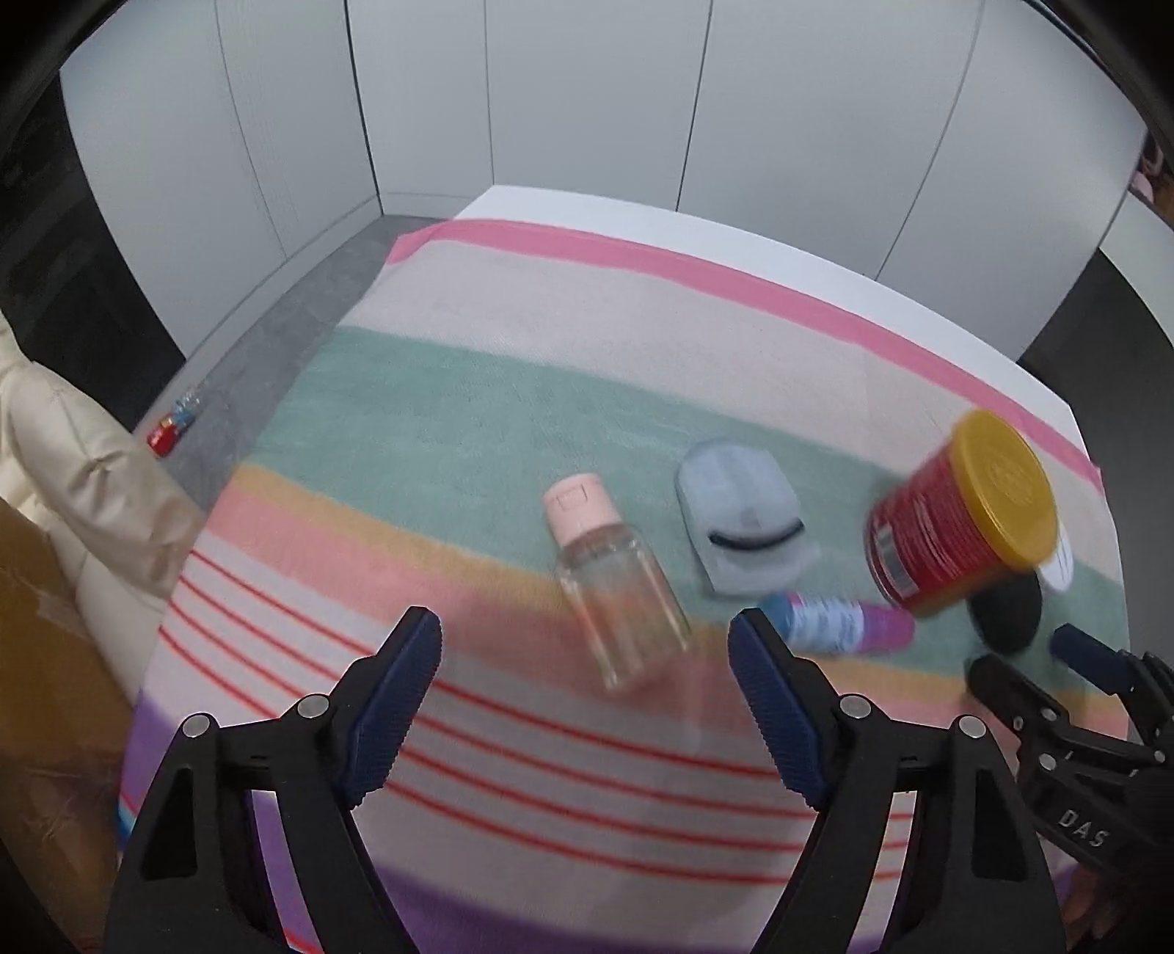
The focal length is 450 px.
[INFO] width of the pink cap at pixel (581, 509): 1.9 cm.
[INFO] farther object (the pale blue eyelash curler case at pixel (738, 525) | the striped cloth at pixel (470, 441)): The striped cloth.
[INFO] the pink cap at pixel (581, 509) depth (from camera): 12.9 cm.
